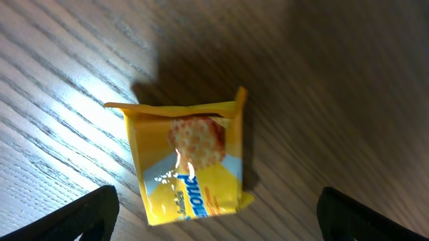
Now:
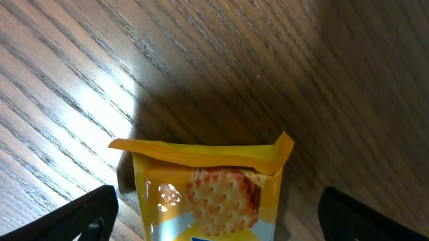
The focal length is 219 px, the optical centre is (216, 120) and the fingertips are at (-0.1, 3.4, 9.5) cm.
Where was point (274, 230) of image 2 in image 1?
[240, 163]
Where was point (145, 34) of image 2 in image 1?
[123, 16]
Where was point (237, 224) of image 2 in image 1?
[210, 159]
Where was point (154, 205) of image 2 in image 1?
[144, 152]
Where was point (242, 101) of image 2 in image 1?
[208, 67]
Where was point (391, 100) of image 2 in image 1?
[323, 59]
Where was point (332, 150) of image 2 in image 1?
[283, 102]
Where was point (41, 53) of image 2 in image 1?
[35, 38]
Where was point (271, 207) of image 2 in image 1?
[235, 143]
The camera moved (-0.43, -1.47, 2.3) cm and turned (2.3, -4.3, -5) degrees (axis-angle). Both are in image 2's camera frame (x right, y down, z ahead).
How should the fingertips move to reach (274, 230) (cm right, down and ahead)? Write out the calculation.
Same point in image 1: (240, 163)
Lens distortion: small
Without the rotation = (240, 163) rotated by (-2.3, 4.3, 5) degrees = (253, 175)
Disparity in y = 175 - 230 = -55 px
Pixels from centre = 175 - 120 = 55 px
Depth = (focal length · move down - pixels from centre · move ahead) / disparity = (219 · (-1.47) - 55 · 2.3) / (-55) = (-321.93 - 126.5) / (-55) = -448.43 / (-55) = 8.2 cm
Right of the camera = (x - centre x) · depth / focal length = (274 - 216) · 8.2 / 219 = 2.2 cm
Down from the camera = (y - centre y) · depth / focal length = (230 - 120) · 8.2 / 219 = 4.1 cm
From the fingertips = (right, down, depth) - fingertips = (2.2, 4.1, 8.2) - (-0.1, 3.4, 9.5) = (2.3, 0.7, -1.3) cm
If I closed now, would that point be between the fingertips? maybe
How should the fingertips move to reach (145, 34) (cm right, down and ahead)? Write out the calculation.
Same point in image 1: (123, 16)
Lens distortion: small, but the shift is too small to rely on once the turn is undone
Depth ≈ 8.0 cm
Right of the camera = (x - centre x) · depth / focal length = (145 - 216) · 8.0 / 219 = -2.6 cm
Down from the camera = (y - centre y) · depth / focal length = (34 - 120) · 8.0 / 219 = -3.1 cm
From the fingertips = (right, down, depth) - fingertips = (-2.6, -3.1, 8.0) - (-0.1, 3.4, 9.5) = (-2.5, -6.5, -1.5) cm
If I closed now, would that point be between the fingertips? no
